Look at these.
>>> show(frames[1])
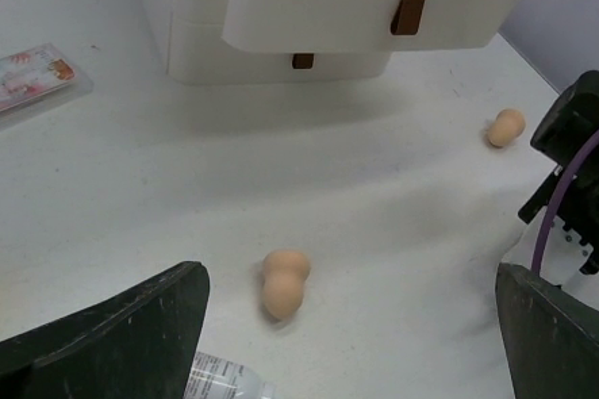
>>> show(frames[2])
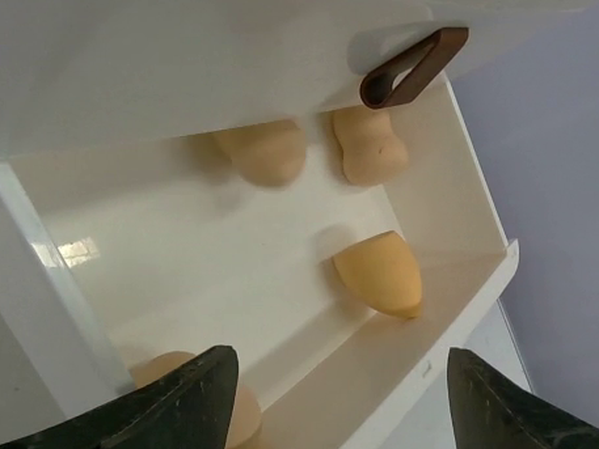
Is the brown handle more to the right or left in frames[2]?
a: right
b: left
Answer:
a
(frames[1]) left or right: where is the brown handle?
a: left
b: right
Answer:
b
